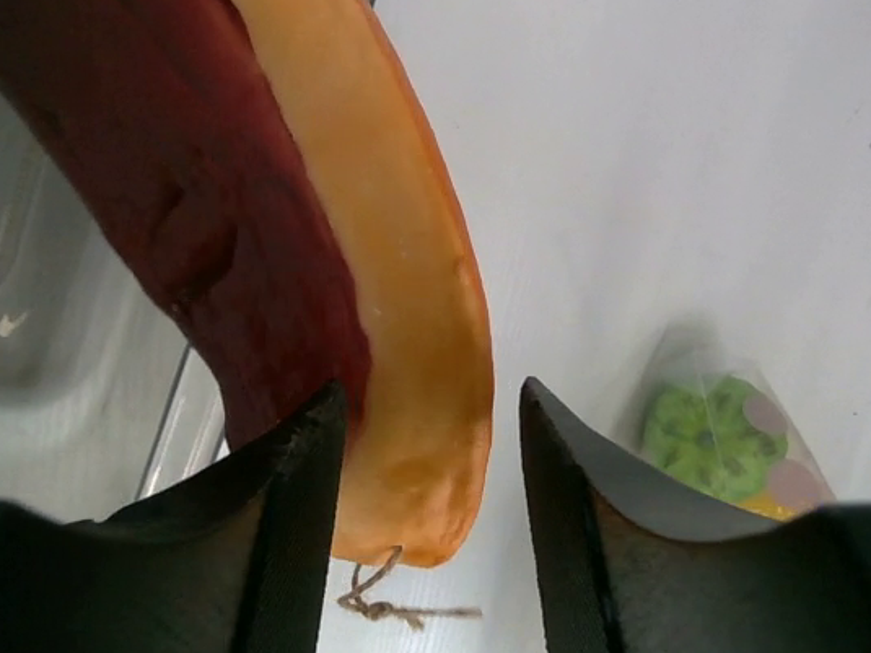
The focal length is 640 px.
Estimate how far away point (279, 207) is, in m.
0.139
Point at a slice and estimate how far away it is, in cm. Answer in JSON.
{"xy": [202, 70], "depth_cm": 13.2}
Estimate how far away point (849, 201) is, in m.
0.438
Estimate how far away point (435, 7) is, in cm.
25.9
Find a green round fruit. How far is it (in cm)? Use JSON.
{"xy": [699, 437], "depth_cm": 36.1}
